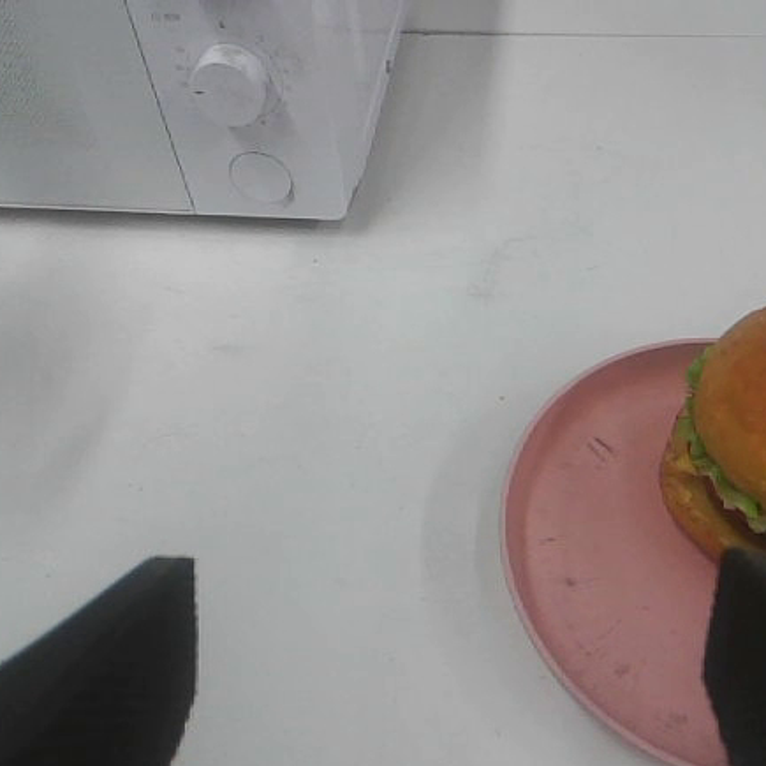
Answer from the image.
A crop window starts centred on the image; to bring it closer to the round button located at x=259, y=175, should it slide right or left?
Answer:
Left
Would the pink plate located at x=611, y=589 be cut away before the middle if you cropped the photo bit by bit from its right side?
Answer:
Yes
